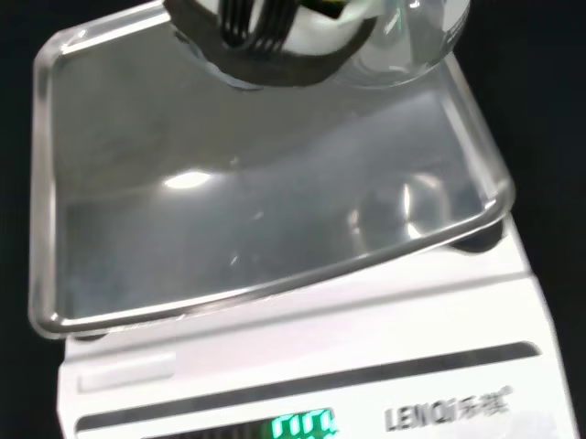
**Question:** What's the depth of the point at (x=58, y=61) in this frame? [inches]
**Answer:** about 11.4 inches

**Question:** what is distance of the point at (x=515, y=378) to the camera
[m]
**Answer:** about 0.200 metres

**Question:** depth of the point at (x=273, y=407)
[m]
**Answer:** about 0.211 metres

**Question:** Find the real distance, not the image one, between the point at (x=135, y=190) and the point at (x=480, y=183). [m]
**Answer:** about 0.145 metres

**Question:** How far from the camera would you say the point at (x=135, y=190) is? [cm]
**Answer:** about 24.8 centimetres

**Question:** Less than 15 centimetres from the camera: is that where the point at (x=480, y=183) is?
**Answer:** nope

